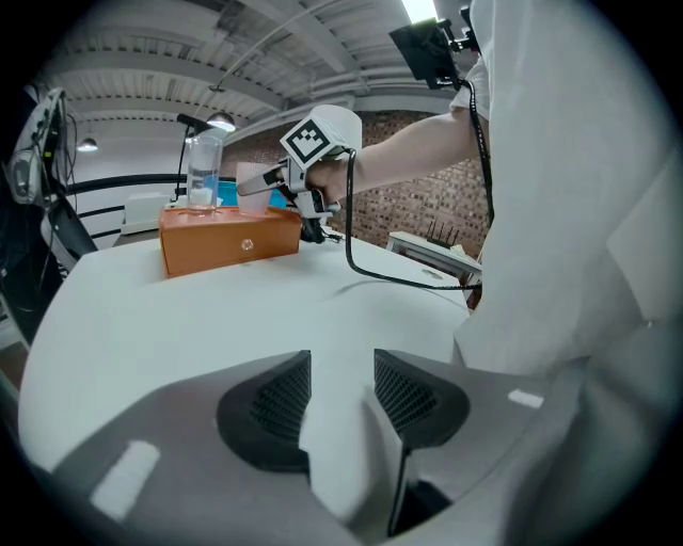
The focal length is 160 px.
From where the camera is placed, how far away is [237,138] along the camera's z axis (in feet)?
10.89

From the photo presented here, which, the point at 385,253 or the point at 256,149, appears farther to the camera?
the point at 256,149

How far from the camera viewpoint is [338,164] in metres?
0.24

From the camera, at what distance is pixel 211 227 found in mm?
187

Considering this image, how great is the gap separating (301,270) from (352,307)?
119mm

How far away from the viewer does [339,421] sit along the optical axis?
83 mm

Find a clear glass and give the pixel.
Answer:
[204, 175]

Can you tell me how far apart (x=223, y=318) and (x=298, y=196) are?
8.94 inches

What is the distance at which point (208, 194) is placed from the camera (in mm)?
212

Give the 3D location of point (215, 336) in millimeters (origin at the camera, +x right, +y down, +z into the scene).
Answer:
(-111, 57, 115)

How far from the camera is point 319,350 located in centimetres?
13.6

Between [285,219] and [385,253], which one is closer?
[285,219]

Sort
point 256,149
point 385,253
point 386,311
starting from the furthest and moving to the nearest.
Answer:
point 256,149, point 385,253, point 386,311

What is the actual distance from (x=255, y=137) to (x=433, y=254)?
4.81m

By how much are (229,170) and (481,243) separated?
20.832ft

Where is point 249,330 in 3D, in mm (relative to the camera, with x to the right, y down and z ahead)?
(-87, 54, 135)

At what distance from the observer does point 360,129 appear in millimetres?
340

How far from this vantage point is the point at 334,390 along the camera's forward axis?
4.07 inches
